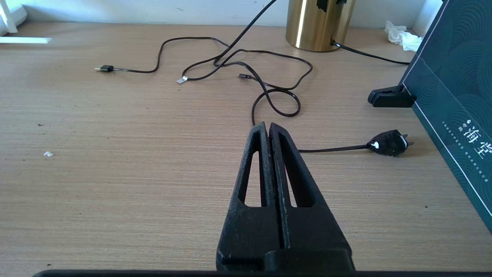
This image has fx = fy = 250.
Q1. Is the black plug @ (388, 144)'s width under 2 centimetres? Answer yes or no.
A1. No

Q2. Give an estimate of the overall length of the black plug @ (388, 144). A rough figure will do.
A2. 4 centimetres

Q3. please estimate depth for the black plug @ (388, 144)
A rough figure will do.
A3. 31 centimetres

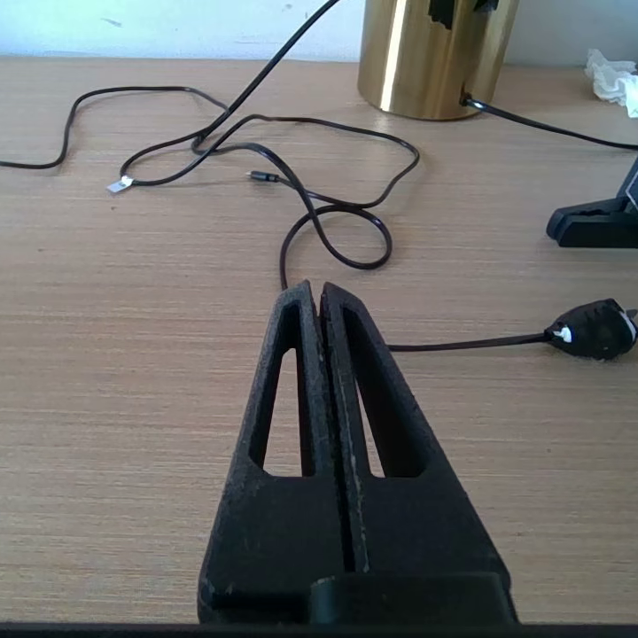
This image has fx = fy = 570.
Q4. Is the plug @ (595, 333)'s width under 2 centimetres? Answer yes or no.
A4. No

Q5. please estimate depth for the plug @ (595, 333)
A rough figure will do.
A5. 31 centimetres

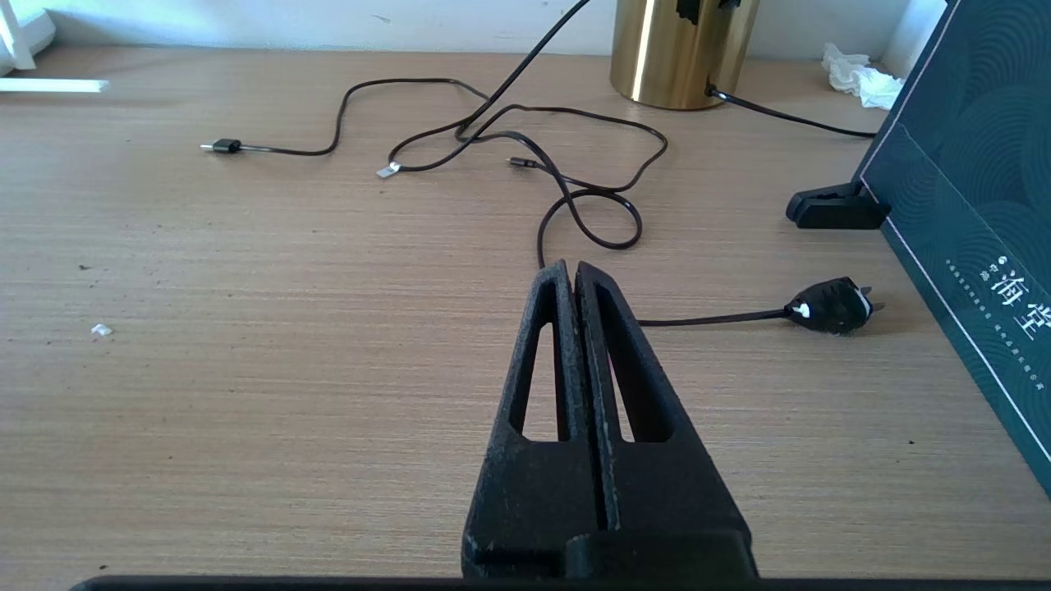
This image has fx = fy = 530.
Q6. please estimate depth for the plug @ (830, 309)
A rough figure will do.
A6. 31 centimetres

